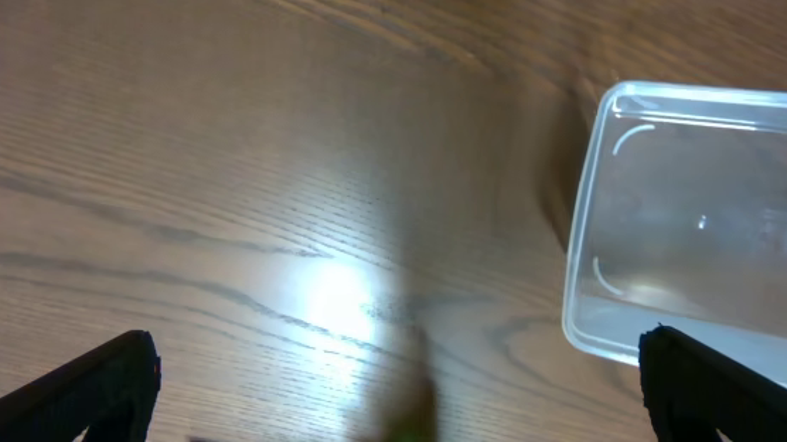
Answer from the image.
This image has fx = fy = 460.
(1) Estimate the left/right move needed to align the gripper with the container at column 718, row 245.
Solution: Something like 27.9 centimetres right.
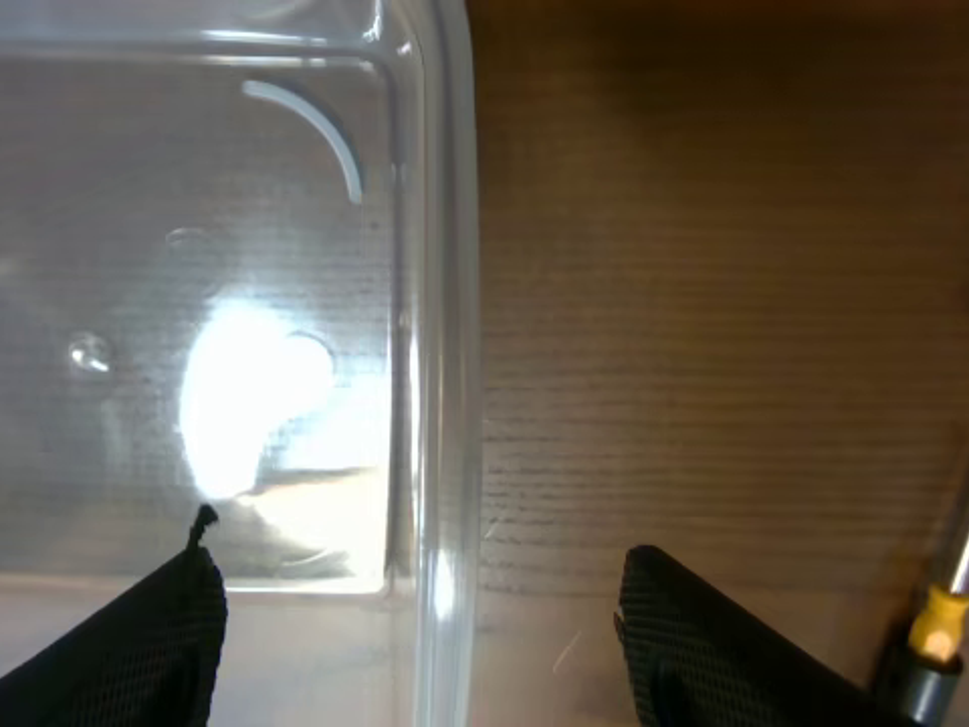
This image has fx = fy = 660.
(2) Estimate the left/right move needed to align the gripper with the container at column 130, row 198.
Solution: Something like 7.6 centimetres left.
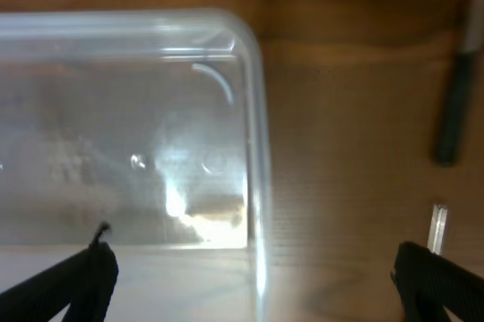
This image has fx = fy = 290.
(3) Estimate the left/right move needed to align the gripper with the container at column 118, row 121.
Solution: Something like 10.5 centimetres left.
